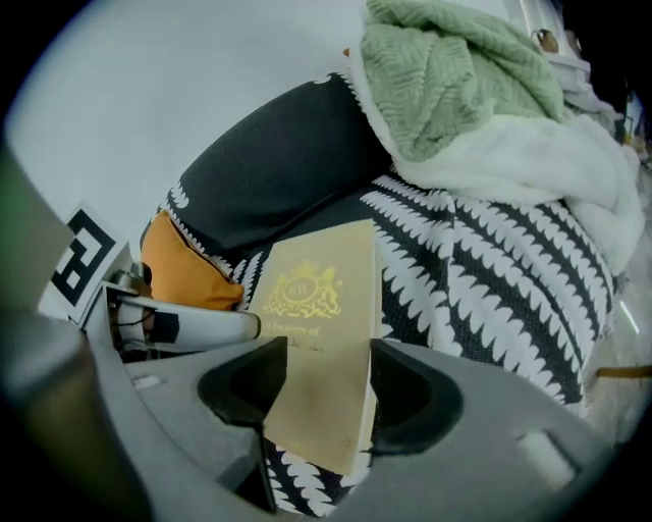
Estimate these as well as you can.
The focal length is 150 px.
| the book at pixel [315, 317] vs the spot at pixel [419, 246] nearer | The book at pixel [315, 317] |
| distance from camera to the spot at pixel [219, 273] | 248 millimetres |
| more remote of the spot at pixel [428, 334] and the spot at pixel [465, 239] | The spot at pixel [465, 239] |
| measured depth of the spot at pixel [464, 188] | 191 millimetres |
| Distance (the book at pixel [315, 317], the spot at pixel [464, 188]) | 294 millimetres |
